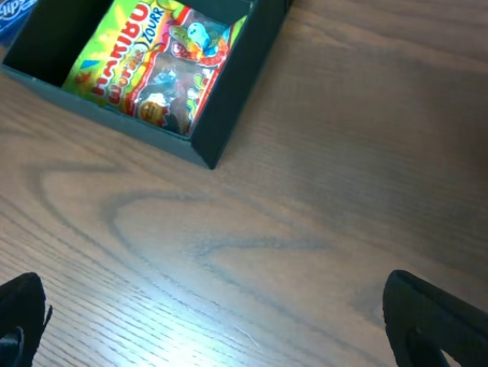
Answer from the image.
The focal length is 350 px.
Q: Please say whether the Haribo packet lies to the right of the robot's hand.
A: Nope
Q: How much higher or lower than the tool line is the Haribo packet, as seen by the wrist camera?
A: That's 32 mm up, gripper frame.
